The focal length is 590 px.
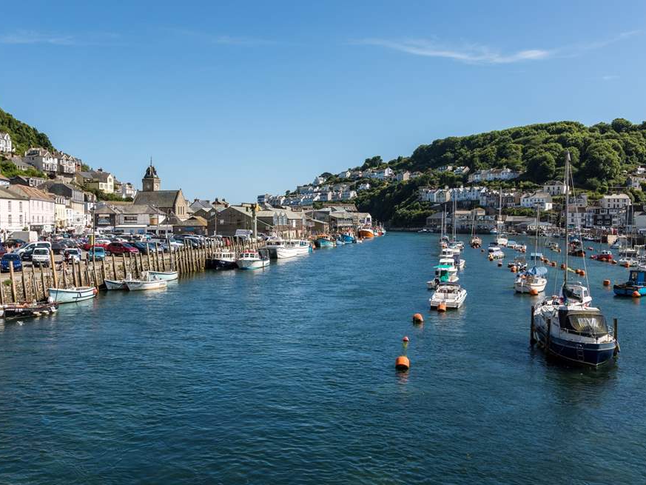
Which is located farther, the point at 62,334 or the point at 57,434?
the point at 62,334

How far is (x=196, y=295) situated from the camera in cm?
5167

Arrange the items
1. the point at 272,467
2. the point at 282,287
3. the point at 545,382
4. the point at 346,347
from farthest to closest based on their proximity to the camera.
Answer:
the point at 282,287 → the point at 346,347 → the point at 545,382 → the point at 272,467

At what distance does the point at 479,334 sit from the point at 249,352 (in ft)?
48.5

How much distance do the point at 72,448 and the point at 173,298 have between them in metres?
31.1

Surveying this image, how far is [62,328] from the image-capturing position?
1389 inches

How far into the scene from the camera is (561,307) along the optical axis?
31722mm

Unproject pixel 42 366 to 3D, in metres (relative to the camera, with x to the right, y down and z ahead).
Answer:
(-12.92, 5.73, 26.68)

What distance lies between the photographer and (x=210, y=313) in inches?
1665

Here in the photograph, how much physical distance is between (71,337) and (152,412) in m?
14.0

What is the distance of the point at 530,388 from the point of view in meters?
26.0

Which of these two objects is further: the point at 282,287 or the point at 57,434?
the point at 282,287

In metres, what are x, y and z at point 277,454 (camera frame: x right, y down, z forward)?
(-1.45, 6.66, 18.57)

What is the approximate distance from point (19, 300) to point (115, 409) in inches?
928

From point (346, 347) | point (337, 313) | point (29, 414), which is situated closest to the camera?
point (29, 414)

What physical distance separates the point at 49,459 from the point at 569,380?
21.8m

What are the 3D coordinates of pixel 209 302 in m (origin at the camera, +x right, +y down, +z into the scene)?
(-9.20, 4.87, 47.64)

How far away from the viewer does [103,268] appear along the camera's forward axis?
173 feet

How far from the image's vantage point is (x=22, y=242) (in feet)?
232

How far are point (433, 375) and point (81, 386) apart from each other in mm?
15526

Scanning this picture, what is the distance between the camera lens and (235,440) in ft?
63.5

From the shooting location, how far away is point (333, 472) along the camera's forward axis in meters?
17.5

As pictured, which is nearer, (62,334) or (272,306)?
(62,334)
